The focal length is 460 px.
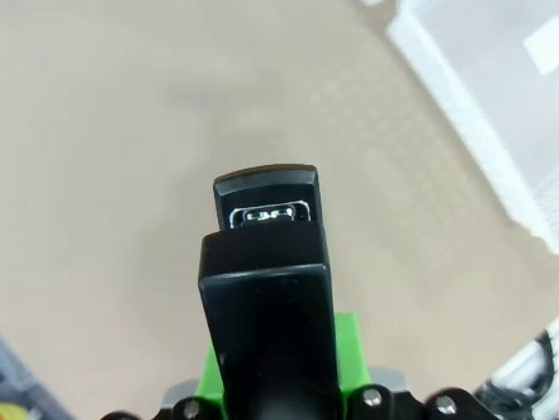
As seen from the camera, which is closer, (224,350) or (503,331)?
(224,350)

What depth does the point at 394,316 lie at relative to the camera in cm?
37.6

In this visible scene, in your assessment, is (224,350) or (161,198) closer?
(224,350)

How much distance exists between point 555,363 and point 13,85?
0.731m

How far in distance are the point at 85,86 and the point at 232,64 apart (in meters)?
0.117

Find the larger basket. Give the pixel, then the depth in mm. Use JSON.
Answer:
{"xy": [454, 97], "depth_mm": 295}

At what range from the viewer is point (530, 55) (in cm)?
34.3

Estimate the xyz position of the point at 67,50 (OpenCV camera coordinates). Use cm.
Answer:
(-16.6, -12.8, 32.4)

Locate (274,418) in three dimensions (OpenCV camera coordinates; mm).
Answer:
(-1, 51, 105)

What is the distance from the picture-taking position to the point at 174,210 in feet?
1.152

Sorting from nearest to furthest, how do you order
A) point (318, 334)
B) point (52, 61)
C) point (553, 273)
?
1. point (318, 334)
2. point (52, 61)
3. point (553, 273)

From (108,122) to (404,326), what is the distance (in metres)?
0.297

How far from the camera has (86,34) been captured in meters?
0.323

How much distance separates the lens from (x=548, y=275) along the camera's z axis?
38.1 centimetres

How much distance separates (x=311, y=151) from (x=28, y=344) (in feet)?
0.992

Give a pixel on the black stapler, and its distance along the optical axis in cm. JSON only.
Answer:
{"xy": [270, 274], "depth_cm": 9.2}

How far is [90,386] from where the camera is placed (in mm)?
374

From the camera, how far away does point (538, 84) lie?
13.69 inches

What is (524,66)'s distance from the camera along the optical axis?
1.130ft
